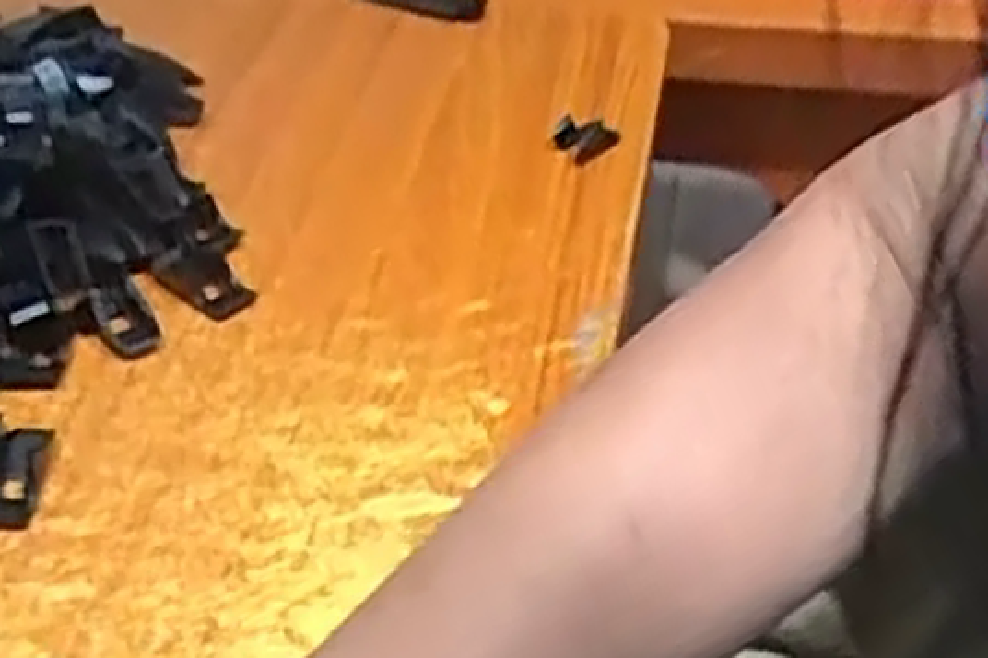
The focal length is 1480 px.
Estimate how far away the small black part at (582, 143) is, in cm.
60.9
